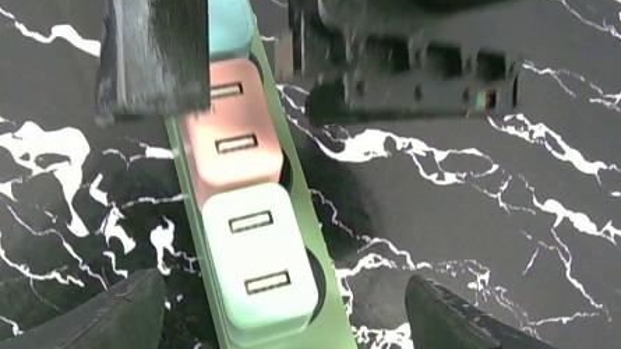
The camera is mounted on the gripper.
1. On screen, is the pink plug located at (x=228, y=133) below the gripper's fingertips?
No.
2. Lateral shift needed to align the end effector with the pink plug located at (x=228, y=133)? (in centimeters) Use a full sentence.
The side-to-side move that centers the gripper on the pink plug located at (x=228, y=133) is 1.7 centimeters left.
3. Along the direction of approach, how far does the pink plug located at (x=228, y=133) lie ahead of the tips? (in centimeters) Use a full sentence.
The pink plug located at (x=228, y=133) lies ahead of the gripper tips, along the gripper axis, by 4.1 centimeters.
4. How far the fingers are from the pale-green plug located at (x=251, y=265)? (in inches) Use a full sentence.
The separation between the fingertips and the pale-green plug located at (x=251, y=265) measures 0.4 inches.
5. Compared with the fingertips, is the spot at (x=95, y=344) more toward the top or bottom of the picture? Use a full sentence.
The spot at (x=95, y=344) is nearer the bottom of the picture than the fingertips.
